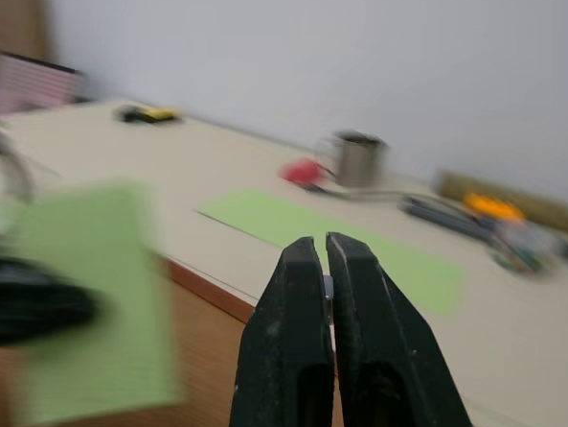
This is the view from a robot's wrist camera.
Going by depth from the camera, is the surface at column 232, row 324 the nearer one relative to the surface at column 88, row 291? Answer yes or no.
No

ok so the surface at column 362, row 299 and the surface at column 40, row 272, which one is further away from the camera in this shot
The surface at column 40, row 272 is deeper.

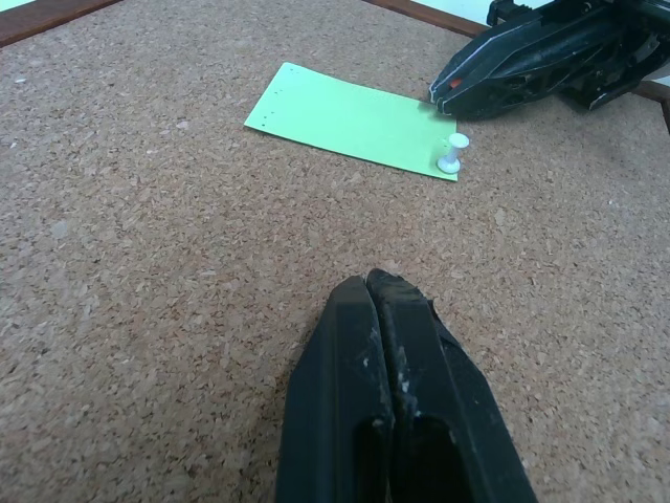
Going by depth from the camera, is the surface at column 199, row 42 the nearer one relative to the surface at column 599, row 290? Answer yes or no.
No

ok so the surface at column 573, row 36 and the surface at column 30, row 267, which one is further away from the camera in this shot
The surface at column 573, row 36 is deeper.

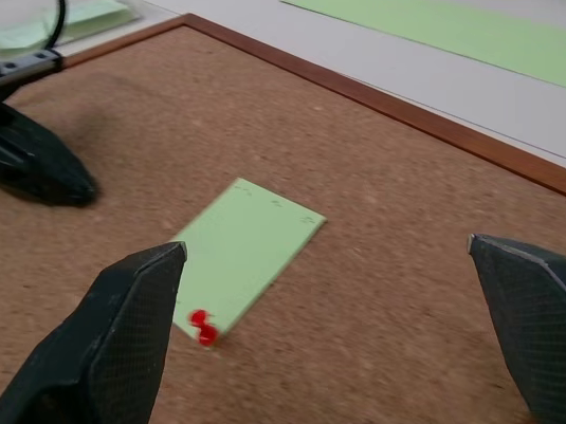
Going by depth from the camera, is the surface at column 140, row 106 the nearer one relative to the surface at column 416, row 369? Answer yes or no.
No

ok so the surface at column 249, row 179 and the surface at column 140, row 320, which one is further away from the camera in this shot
The surface at column 249, row 179 is deeper.

